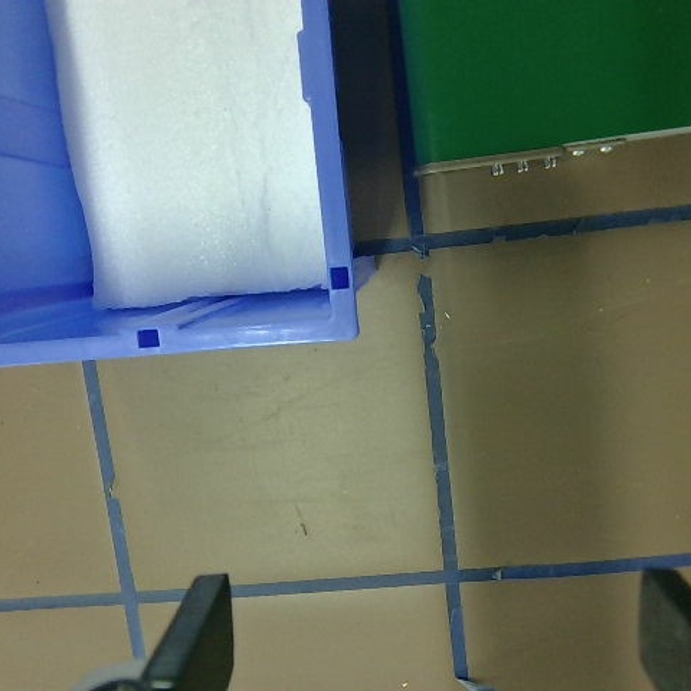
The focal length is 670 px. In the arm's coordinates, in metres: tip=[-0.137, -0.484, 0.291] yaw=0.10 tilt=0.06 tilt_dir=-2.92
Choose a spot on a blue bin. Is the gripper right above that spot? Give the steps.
Blue bin: at (10, 241)
Spot straight below the gripper: (425, 379)
Offset right in the picture ≈ -0.222 m
Offset up in the picture ≈ 0.094 m
Picture right, in the arm's axes = (cos(yaw), sin(yaw)) = (cos(0.10), sin(0.10)) = (0.995, 0.100)
Picture up, in the arm's axes = (-sin(yaw), cos(yaw)) = (-0.100, 0.995)
Move = offset right · picture right + offset up · picture up = -0.222 · (0.995, 0.100) + 0.094 · (-0.100, 0.995) = (-0.230, 0.071) m
New position = tip + move = (-0.137, -0.484) + (-0.230, 0.071) = (-0.367, -0.413) m
Distance to move = √((-0.230)² + 0.071²) = 0.241 m
Lined up (within 0.02 m)? 0.241 ≥ 0.02, so no
